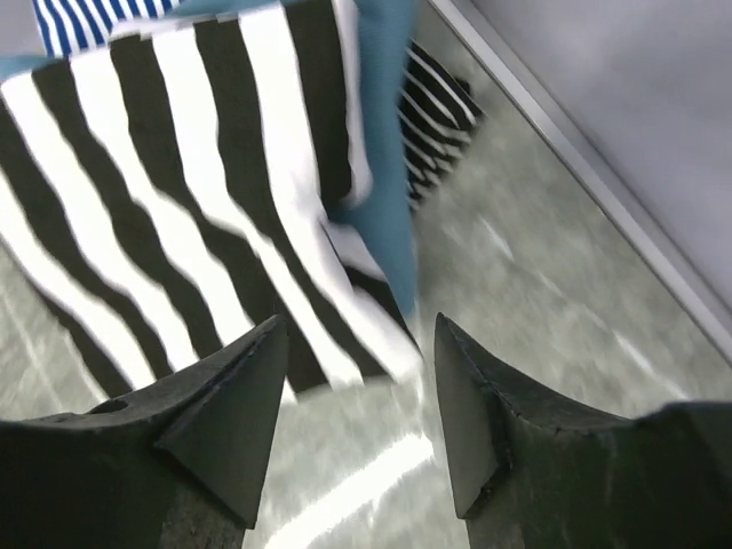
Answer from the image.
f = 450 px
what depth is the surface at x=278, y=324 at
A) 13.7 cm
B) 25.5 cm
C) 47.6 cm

A) 13.7 cm

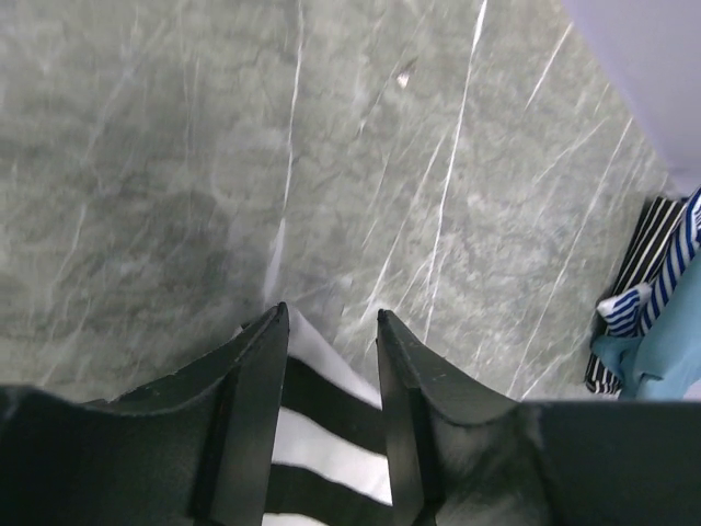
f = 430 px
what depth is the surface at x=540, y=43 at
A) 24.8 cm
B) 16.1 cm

A) 24.8 cm

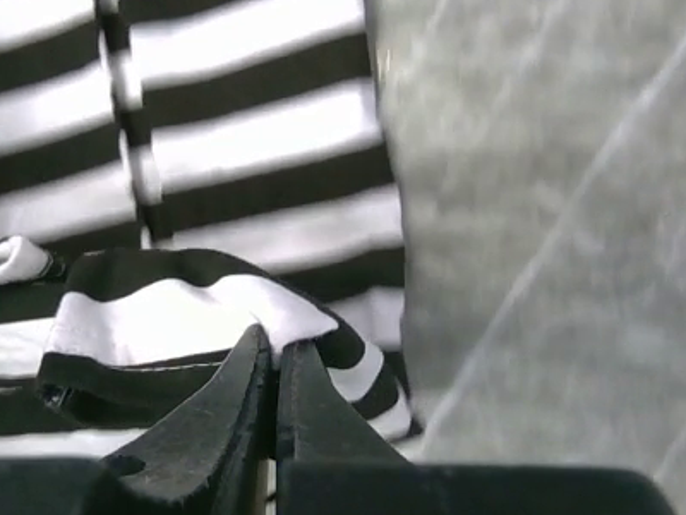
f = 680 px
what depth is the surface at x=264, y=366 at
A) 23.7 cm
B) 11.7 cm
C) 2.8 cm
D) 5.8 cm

B) 11.7 cm

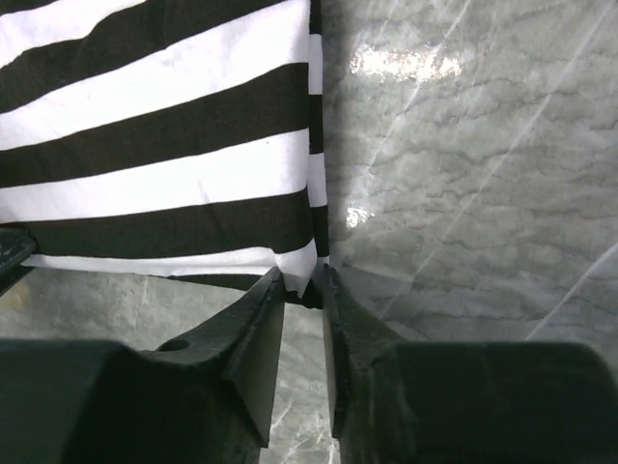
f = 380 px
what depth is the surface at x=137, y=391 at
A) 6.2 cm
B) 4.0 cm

B) 4.0 cm

